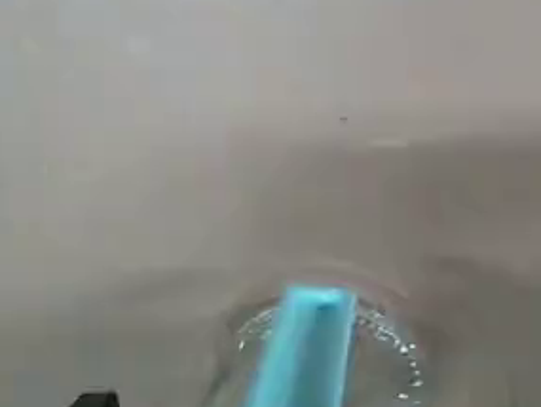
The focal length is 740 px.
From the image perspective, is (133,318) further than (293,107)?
Yes

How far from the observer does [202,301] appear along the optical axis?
0.29m

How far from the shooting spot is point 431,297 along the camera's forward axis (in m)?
0.27

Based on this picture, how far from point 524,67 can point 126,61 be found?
13.9cm

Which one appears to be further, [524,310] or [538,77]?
[524,310]

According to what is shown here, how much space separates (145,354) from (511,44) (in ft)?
0.59

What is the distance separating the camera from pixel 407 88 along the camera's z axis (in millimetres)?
252

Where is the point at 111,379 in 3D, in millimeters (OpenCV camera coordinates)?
(-60, 68, 300)

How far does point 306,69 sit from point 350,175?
41 millimetres

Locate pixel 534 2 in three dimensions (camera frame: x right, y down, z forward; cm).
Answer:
(8.9, -6.8, 23.8)

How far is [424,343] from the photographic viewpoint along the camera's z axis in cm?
27.6

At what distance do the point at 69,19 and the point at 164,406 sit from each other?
14.9 centimetres

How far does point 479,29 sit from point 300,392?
13.9cm

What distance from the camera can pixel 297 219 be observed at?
0.27 meters

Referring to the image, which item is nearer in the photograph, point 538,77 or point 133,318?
point 538,77

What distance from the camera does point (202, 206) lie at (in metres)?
0.28

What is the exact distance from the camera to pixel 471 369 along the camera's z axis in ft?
0.91

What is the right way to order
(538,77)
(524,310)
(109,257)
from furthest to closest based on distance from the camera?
(109,257) > (524,310) > (538,77)

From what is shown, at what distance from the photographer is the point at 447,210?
0.26m

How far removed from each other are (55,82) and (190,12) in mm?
55

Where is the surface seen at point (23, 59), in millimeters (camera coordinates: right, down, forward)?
(-86, -51, 272)

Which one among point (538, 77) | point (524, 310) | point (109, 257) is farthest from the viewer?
point (109, 257)

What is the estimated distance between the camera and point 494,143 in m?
0.25
